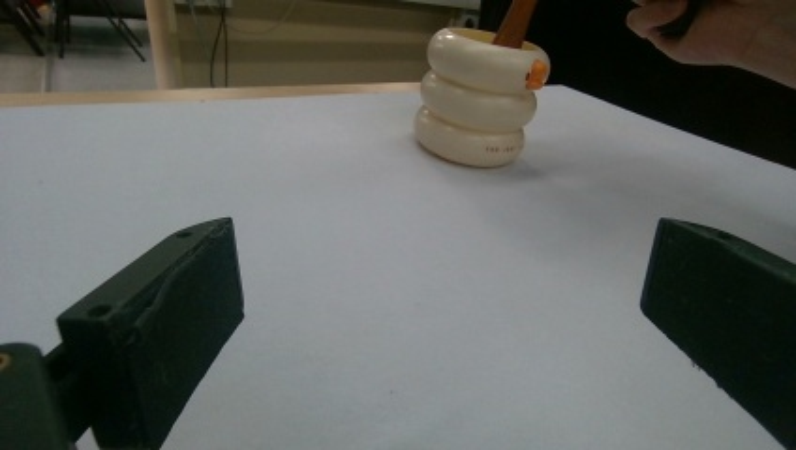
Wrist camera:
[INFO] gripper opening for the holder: 9.8 cm
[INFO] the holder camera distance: 32.3 cm
